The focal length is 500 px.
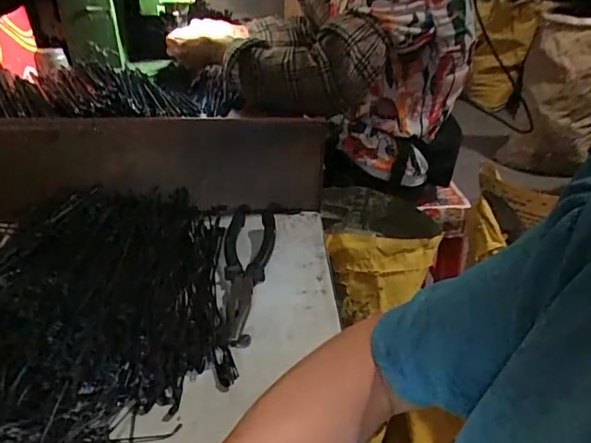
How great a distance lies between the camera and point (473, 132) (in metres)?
2.341

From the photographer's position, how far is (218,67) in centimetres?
97.7

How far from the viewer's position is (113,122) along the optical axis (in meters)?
0.542

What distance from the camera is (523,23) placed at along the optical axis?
2511mm

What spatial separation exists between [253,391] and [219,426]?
39 millimetres

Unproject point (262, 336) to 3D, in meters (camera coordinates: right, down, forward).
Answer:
(-0.029, 0.103, 0.449)

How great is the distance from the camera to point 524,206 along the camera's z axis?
84.8 centimetres

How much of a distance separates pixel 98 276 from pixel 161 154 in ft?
0.592

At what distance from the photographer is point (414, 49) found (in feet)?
2.841

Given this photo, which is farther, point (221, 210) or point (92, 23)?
point (92, 23)

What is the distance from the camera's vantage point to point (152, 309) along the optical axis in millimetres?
452

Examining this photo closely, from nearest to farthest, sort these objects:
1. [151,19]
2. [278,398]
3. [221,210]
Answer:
[278,398] → [221,210] → [151,19]

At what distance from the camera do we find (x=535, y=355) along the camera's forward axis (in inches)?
9.22

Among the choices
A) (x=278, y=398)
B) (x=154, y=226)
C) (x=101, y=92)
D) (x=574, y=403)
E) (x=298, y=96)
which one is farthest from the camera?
(x=298, y=96)

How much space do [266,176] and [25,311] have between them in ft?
1.043

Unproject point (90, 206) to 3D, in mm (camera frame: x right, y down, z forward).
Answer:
(-221, -16, 546)

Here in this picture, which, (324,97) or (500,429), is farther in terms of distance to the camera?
(324,97)

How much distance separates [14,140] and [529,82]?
6.038 feet

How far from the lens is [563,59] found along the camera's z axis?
187.0 cm

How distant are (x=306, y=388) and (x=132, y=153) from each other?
1.215 ft

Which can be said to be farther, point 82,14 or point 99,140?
point 82,14

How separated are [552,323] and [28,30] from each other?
0.996m

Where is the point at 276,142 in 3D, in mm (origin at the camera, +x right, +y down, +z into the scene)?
(-22, -93, 592)
